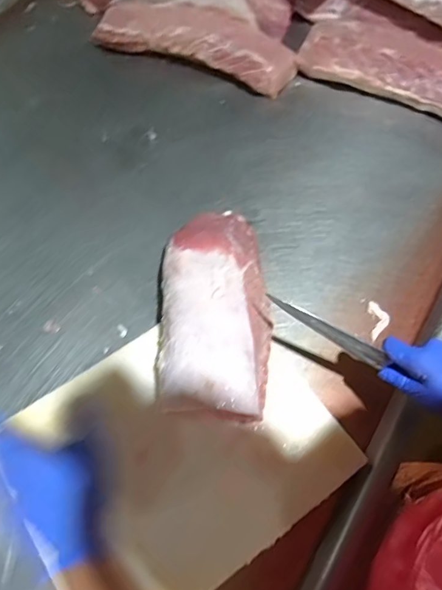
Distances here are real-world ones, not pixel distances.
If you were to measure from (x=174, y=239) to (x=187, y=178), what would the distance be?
0.591 feet

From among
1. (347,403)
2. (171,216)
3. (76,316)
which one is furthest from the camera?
(171,216)

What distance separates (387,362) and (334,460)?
13.7cm

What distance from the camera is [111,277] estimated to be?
70.0cm

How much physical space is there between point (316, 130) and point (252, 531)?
650 millimetres

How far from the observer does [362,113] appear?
839 mm

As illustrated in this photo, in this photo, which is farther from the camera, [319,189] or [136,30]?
[136,30]

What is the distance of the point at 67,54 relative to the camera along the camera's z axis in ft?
3.152

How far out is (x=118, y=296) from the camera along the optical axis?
2.250 ft

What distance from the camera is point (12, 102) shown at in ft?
3.036

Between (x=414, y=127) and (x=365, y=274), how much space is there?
1.071 feet

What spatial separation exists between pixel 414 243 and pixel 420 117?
0.270 metres

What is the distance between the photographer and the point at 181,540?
50.9cm

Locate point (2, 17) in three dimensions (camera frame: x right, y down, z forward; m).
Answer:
(-0.470, -0.595, 0.980)

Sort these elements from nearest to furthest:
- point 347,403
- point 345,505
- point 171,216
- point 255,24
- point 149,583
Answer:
point 149,583 → point 345,505 → point 347,403 → point 171,216 → point 255,24

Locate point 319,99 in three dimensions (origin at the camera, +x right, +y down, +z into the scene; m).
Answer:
(0.183, -0.362, 0.845)

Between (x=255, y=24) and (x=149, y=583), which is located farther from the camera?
(x=255, y=24)

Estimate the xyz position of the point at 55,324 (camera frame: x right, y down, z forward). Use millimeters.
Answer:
(-245, 43, 669)

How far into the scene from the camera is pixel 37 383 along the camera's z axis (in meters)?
0.634

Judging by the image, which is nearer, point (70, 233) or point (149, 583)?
point (149, 583)

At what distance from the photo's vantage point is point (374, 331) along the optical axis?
25.87 inches

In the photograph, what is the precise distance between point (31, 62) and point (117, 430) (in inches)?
31.87

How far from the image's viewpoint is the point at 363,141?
0.809 m
